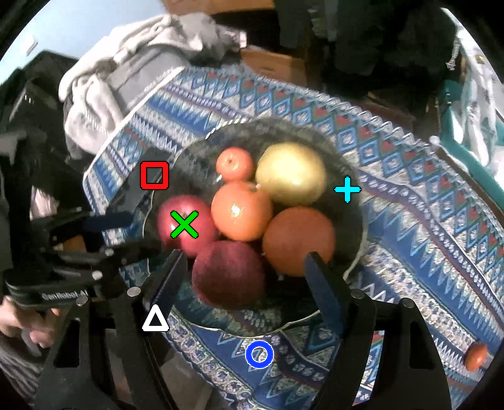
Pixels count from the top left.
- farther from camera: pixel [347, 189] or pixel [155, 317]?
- Pixel [347, 189]
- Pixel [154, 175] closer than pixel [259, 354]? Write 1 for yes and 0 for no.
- 0
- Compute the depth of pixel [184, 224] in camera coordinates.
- Approximately 18.8 cm
